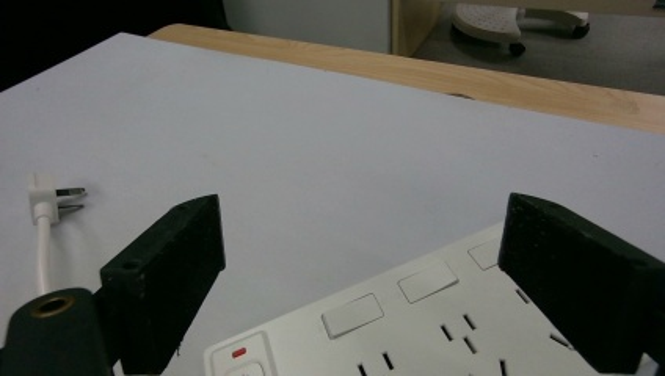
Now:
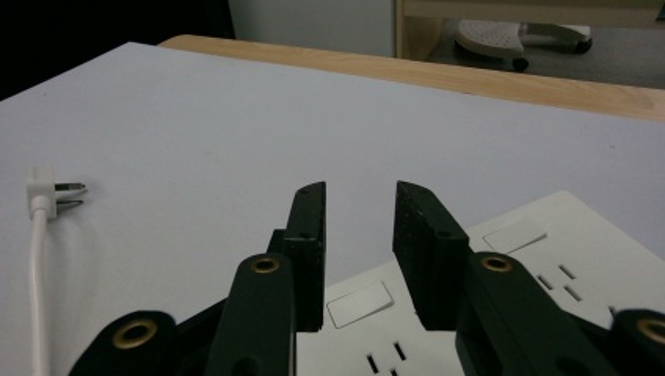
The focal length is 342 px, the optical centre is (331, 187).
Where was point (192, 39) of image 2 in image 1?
[185, 29]
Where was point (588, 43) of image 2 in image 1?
[586, 27]
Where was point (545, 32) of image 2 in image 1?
[542, 15]
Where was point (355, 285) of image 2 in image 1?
[347, 297]
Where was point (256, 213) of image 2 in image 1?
[253, 220]
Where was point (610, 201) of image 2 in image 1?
[590, 211]
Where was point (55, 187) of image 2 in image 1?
[56, 192]
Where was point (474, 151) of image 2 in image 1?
[464, 158]
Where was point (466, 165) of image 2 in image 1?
[456, 172]
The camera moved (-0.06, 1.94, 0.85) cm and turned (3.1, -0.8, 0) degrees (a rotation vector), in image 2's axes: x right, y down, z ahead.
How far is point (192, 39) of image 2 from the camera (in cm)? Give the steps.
Same point in image 1: (185, 29)
Lens distortion: small
Without the rotation = (185, 29) rotated by (-3.1, 0.8, 0) degrees = (194, 52)
Disparity in y = 52 - 39 = 13 px
Pixels from centre = 52 - 187 = -135 px
Depth = (focal length * move down - pixels from centre * move ahead) / disparity = (342 * 1.94 - (-135) * 0.85) / 13 = (663.48 - (-114.75)) / 13 = 778.23 / 13 = 59.9 cm
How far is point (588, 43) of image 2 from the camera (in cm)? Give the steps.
Same point in image 1: (586, 27)
Lens distortion: small
Without the rotation = (586, 27) rotated by (-3.1, 0.8, 0) degrees = (587, 47)
Disparity in y = 47 - 43 = 4 px, too small to triangulate
Depth: about 151.1 cm
